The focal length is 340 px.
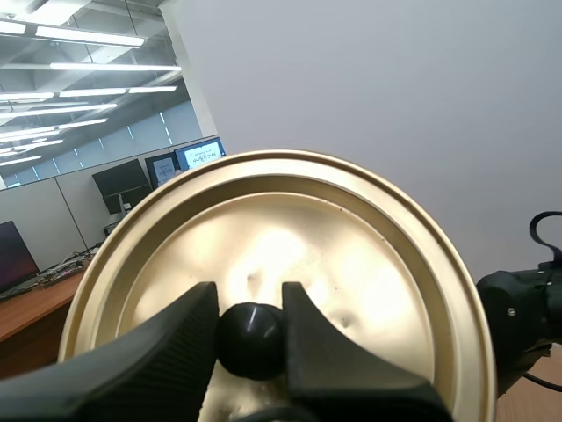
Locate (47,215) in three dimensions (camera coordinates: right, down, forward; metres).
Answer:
(-1.642, 0.039, 2.320)

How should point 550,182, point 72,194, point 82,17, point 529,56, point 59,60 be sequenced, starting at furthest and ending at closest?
1. point 59,60
2. point 82,17
3. point 72,194
4. point 550,182
5. point 529,56

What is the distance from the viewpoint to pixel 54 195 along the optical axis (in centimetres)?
240.0

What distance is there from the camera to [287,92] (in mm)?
631

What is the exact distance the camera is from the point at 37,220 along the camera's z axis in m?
2.252

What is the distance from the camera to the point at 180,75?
4.370 metres

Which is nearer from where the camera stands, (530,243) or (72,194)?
(530,243)

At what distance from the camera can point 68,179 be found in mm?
2528

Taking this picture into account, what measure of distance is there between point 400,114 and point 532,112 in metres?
0.183

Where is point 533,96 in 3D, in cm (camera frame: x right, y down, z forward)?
(34.9, -16.2, 47.9)

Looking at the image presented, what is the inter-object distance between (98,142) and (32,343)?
10.200ft

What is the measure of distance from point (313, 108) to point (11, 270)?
226.8cm

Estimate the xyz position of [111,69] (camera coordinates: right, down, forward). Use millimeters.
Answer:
(-2249, -1801, 4344)

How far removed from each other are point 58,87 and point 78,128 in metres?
0.517

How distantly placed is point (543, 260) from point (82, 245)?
9.052 feet

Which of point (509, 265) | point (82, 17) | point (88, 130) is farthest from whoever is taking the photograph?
point (88, 130)

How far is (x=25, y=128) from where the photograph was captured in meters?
3.788

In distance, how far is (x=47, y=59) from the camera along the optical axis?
3.901 meters

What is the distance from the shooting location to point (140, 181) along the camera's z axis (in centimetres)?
268.0

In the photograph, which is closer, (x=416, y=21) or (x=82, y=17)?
(x=416, y=21)

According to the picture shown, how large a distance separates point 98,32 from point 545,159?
4.494 meters

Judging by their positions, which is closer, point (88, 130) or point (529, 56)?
point (529, 56)

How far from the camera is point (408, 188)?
0.600 meters
